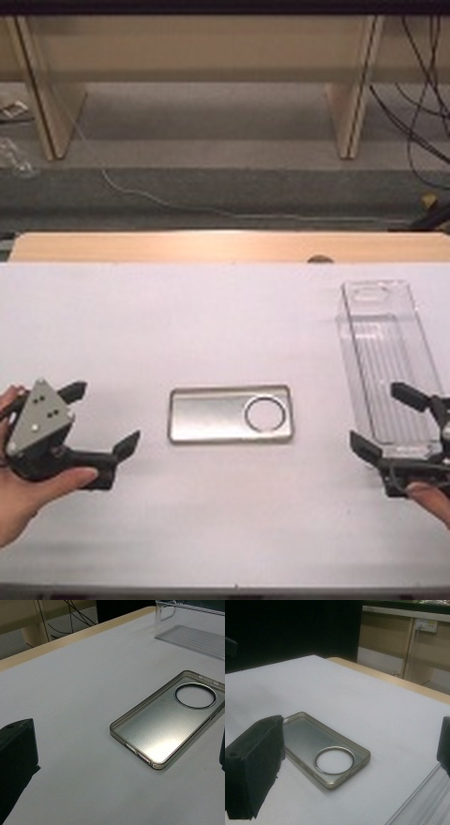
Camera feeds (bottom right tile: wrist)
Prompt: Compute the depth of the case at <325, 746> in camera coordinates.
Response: 30.8 centimetres

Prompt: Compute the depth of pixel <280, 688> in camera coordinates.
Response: 48.1 centimetres

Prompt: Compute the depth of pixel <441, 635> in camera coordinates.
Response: 150.8 centimetres

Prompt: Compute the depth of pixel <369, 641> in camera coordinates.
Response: 199.9 centimetres

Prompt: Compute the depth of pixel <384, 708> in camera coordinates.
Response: 40.9 centimetres

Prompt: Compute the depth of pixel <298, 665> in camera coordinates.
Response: 61.5 centimetres

